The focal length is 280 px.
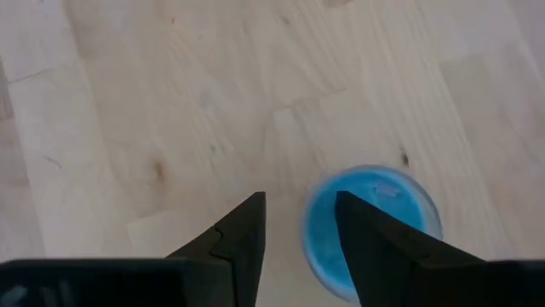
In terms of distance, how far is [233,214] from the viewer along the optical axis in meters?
0.083

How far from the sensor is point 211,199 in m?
0.145

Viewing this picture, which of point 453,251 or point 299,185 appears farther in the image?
point 299,185

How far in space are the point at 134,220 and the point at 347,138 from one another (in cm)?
12.1

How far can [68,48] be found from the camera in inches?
6.34

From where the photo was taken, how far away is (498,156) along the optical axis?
137 millimetres

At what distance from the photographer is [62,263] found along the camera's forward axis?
3.5 centimetres

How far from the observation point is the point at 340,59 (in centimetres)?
14.8

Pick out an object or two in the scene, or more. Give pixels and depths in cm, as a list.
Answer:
- blue puck (393, 199): 12.0 cm

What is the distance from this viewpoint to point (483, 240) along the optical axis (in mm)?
133

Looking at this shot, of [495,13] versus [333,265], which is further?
[495,13]

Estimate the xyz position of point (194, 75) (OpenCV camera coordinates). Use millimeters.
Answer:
(-44, -45, 153)

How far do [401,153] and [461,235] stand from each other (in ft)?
0.161

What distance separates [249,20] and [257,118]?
57 mm

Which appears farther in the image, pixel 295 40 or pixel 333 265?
pixel 295 40

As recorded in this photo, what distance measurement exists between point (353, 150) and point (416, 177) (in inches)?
1.35

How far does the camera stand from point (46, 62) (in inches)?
6.34

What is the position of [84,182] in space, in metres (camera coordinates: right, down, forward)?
(-0.105, 0.015, 0.152)
